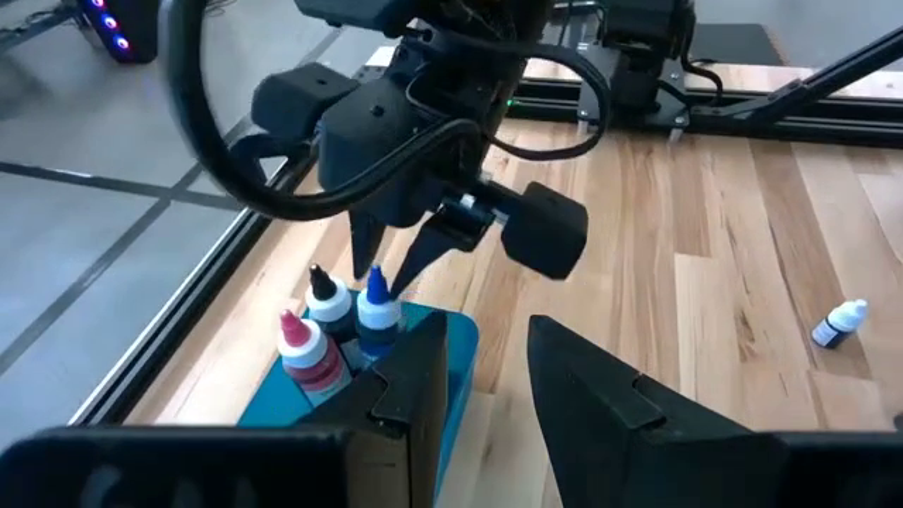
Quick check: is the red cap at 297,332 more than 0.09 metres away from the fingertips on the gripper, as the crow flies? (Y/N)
Y.

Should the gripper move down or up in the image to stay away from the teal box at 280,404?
up

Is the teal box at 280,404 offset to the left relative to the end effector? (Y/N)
Y.

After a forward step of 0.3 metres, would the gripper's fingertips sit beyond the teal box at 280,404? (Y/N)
Y.

